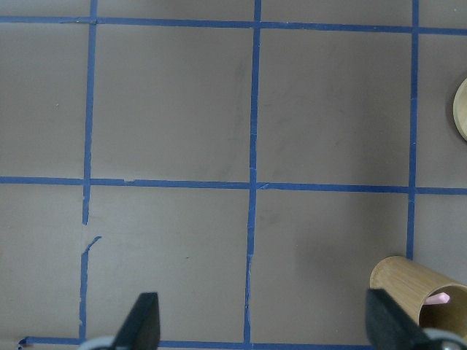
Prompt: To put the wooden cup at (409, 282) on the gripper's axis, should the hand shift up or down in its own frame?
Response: Move the gripper down.

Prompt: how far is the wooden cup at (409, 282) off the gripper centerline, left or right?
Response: My estimate is 20.2 centimetres right.

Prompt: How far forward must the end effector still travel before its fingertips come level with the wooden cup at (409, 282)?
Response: 24.7 centimetres or so.

